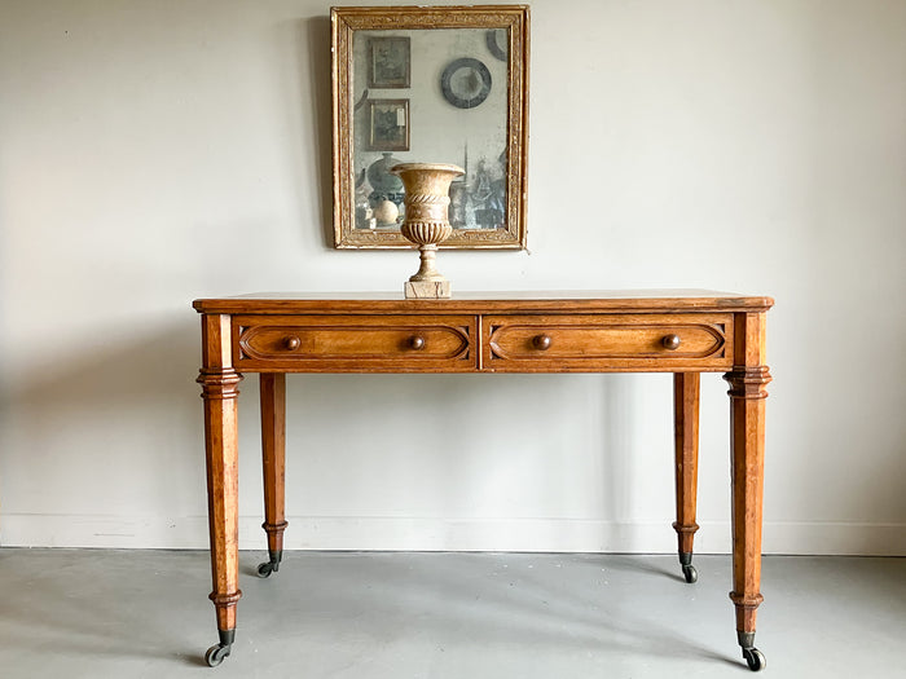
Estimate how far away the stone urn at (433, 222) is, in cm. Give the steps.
Edges: (425, 162), (425, 299)
Physical size ≈ 39.5 cm
Size in the image = 299 − 162 = 137 px
Focal length ≈ 750 px
Depth = focal length × physical size / size in the image = 750 × 39.5 / 137 = 216.2 cm
